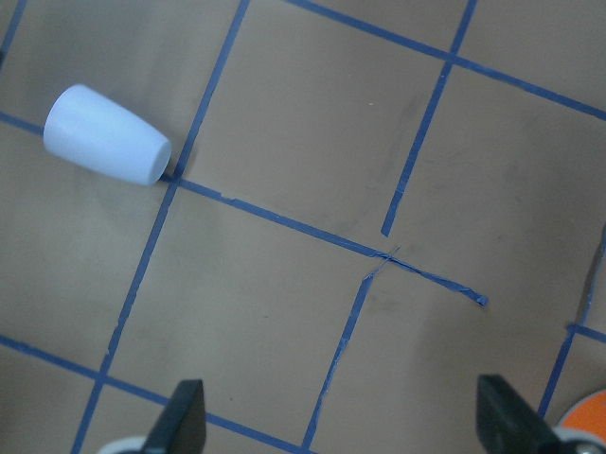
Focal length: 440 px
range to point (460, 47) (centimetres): 49.6
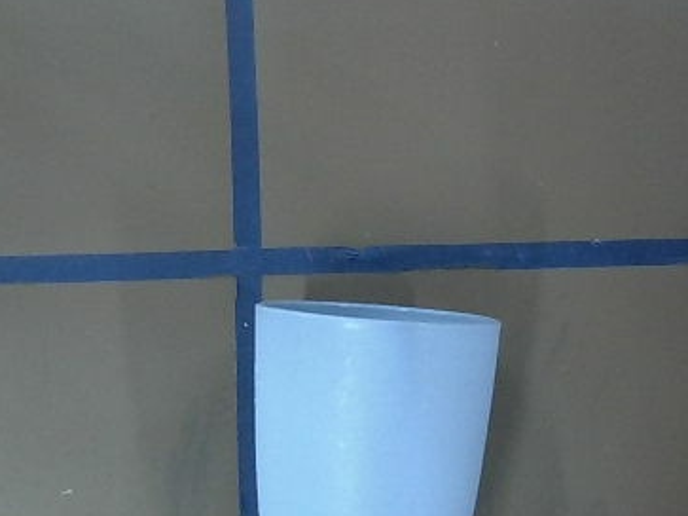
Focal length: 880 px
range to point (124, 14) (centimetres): 32.4
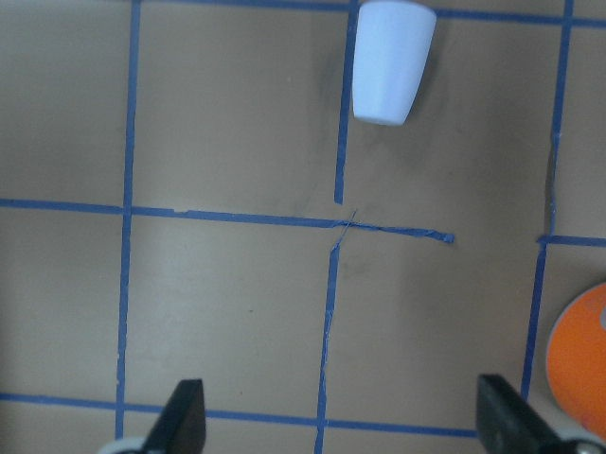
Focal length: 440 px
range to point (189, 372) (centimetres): 52.5
